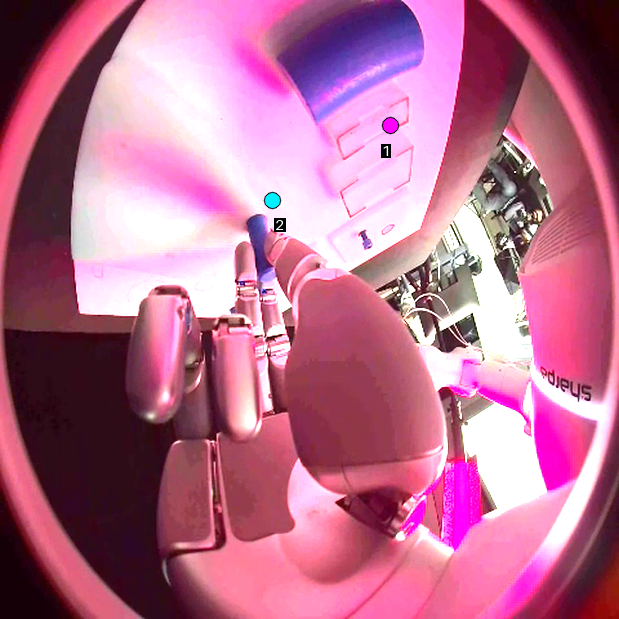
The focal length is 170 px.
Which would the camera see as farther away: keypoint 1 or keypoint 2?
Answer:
Keypoint 2.
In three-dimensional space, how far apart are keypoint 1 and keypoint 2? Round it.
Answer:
10 cm.
